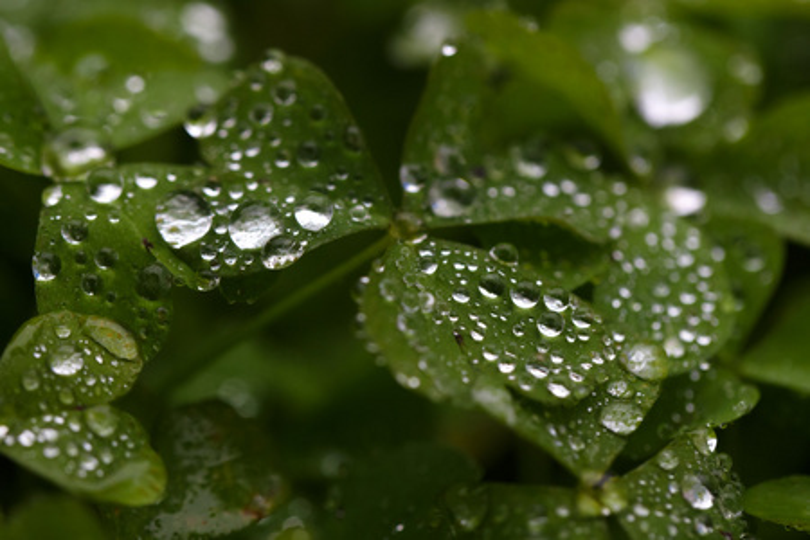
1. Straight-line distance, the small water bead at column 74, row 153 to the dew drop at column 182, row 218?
About 0.8 centimeters
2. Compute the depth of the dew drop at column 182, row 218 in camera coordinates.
About 4.9 centimeters
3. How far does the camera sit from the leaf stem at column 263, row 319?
About 5.3 centimeters
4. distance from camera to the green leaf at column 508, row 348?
About 4.6 centimeters
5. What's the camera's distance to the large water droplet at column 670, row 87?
About 6.7 centimeters
